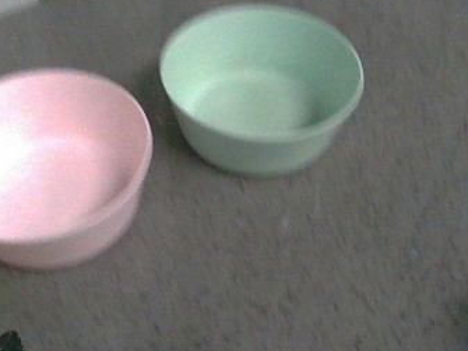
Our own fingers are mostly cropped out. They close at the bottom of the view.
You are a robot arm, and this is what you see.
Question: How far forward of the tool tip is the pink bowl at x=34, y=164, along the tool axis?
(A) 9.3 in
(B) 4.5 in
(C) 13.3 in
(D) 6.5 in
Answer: (A) 9.3 in

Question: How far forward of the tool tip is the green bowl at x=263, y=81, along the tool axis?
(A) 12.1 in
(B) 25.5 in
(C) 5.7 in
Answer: (A) 12.1 in

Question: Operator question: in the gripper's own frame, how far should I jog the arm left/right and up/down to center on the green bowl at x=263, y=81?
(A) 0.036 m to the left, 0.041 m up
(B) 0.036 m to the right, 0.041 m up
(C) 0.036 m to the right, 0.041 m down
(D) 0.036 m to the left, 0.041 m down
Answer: (C) 0.036 m to the right, 0.041 m down

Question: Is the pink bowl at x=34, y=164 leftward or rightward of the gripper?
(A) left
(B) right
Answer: (A) left

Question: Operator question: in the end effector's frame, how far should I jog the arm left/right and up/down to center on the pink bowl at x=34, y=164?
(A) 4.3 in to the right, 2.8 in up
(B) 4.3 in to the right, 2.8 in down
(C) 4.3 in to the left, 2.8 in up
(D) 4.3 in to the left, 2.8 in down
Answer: (D) 4.3 in to the left, 2.8 in down

